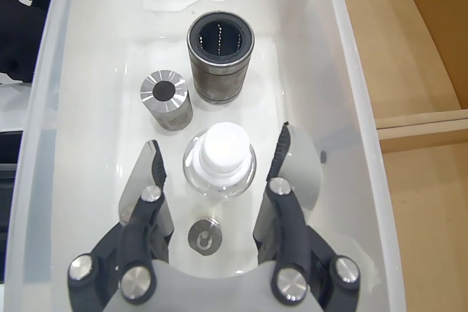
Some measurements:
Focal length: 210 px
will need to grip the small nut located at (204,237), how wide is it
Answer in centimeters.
Something like 2.4 centimeters.
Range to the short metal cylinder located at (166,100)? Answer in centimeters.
The camera is 16.3 centimeters from the short metal cylinder located at (166,100).
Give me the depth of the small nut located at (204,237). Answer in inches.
The depth is 5.5 inches.
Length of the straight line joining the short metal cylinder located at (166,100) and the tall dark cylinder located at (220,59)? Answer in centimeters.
About 5.2 centimeters, straight-line.
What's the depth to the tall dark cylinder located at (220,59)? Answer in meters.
It's about 0.151 meters away.
